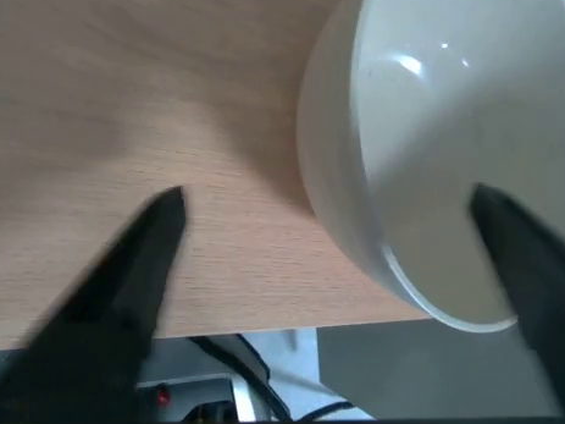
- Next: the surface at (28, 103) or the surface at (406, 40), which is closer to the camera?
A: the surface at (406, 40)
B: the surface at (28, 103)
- B
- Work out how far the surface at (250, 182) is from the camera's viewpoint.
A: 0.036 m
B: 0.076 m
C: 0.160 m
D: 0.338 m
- C
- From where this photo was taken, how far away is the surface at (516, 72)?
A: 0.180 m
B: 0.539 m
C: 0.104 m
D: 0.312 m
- A
